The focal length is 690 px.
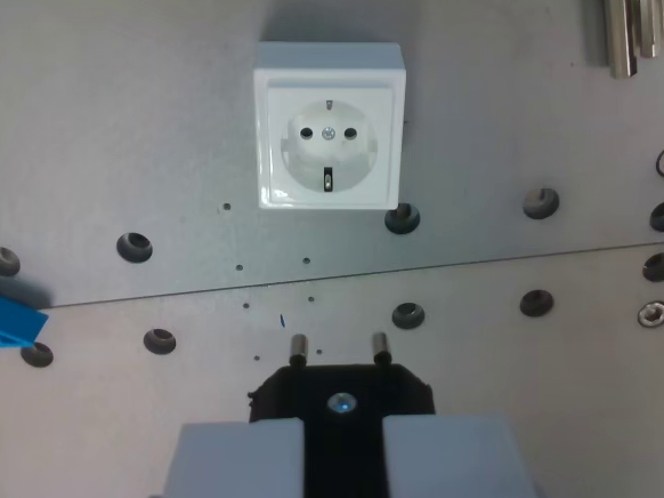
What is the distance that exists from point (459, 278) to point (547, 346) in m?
0.07

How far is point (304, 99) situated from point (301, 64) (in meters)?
0.01

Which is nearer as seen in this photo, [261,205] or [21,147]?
[261,205]

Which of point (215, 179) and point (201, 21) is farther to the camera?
point (215, 179)

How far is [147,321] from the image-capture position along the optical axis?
1.259ft

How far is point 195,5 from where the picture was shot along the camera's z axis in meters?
0.30

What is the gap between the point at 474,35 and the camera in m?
0.31

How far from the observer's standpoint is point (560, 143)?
33.5 centimetres

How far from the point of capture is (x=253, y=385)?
15.99 inches

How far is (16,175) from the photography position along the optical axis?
1.122ft

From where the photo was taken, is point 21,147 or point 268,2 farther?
point 21,147

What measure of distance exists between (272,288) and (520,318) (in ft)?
0.46

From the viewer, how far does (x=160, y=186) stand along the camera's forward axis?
1.128 feet

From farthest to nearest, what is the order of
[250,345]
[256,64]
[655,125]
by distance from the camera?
[250,345]
[655,125]
[256,64]

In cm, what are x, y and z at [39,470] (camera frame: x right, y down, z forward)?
(-18.4, 13.9, 43.7)

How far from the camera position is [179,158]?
336 millimetres

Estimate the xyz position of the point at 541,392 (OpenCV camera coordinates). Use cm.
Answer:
(12.5, 8.5, 41.4)

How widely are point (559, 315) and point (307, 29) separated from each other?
0.21 meters

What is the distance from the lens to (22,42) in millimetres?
311

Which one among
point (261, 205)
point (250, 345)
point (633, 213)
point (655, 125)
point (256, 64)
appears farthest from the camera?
point (250, 345)

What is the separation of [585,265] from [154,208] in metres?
0.23

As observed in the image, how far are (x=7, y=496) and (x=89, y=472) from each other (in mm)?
60

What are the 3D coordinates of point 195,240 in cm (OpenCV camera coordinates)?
(-7.1, -0.4, 35.8)
